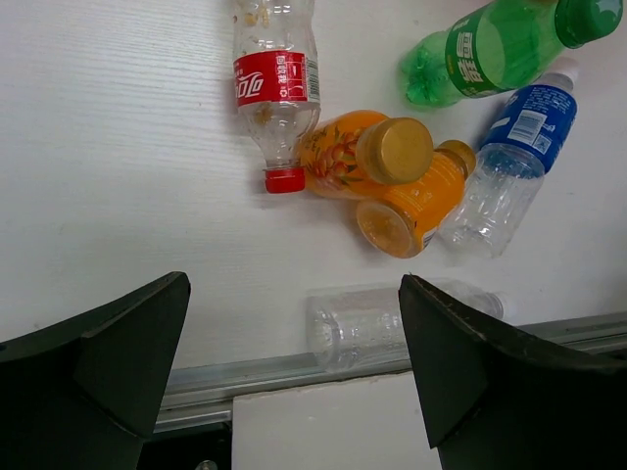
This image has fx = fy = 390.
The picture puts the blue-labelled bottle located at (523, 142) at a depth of 13.5 inches.
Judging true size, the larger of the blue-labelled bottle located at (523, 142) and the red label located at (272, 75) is the blue-labelled bottle.
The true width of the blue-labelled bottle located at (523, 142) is 2.4 inches.
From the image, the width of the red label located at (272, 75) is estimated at 1.2 inches.
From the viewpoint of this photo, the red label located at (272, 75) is 9.7 inches away.
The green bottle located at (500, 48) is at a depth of 9.8 inches.
